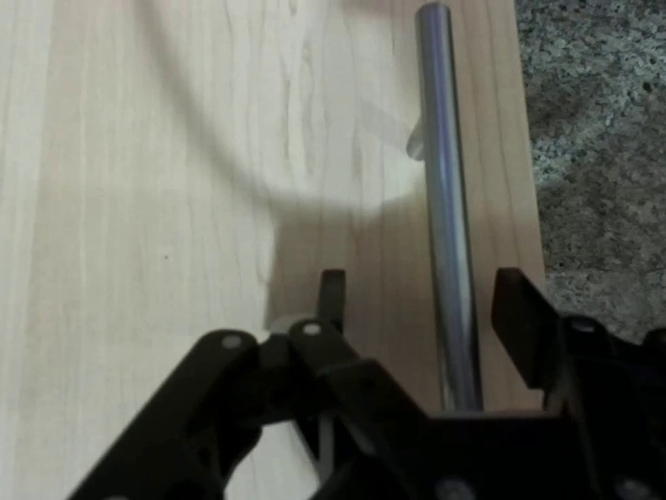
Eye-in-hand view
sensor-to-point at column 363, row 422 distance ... 3.4 inches
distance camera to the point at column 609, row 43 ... 21.3 inches
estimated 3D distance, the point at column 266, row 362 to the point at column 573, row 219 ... 18.0 inches
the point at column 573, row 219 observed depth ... 19.5 inches
